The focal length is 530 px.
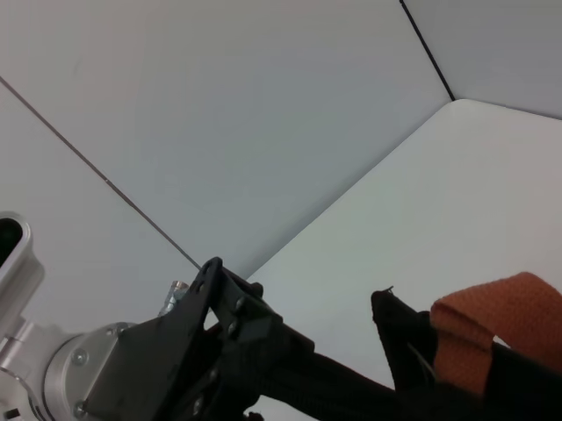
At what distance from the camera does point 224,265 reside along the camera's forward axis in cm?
68.8

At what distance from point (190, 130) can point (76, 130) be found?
4.67 inches

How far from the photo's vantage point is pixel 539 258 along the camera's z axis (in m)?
0.446

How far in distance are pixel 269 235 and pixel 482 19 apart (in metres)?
0.354

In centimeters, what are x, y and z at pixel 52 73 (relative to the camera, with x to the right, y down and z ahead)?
(-23.2, -13.7, 53.0)

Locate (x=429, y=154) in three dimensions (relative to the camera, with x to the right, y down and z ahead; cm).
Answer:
(17.4, -6.9, 64.9)

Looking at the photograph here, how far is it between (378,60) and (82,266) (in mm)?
435

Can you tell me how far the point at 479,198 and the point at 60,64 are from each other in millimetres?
439

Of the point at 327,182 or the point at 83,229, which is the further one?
the point at 327,182

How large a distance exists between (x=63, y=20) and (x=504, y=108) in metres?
0.487

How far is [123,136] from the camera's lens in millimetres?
578

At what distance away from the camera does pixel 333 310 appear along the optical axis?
1.811ft

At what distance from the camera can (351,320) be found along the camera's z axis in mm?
527

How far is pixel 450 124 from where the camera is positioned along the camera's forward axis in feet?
2.189

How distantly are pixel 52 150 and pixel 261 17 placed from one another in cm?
26.5

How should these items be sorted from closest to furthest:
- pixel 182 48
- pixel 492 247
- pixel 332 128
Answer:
1. pixel 492 247
2. pixel 182 48
3. pixel 332 128

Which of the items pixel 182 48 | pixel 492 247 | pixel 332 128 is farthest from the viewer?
pixel 332 128

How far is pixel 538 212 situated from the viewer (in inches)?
18.97

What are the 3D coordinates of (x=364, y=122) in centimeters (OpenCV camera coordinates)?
(10.2, -11.7, 69.4)

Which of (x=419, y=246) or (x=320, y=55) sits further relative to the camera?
(x=320, y=55)

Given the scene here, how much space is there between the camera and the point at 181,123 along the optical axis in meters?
0.598

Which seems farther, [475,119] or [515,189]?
[475,119]

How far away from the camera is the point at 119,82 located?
558mm
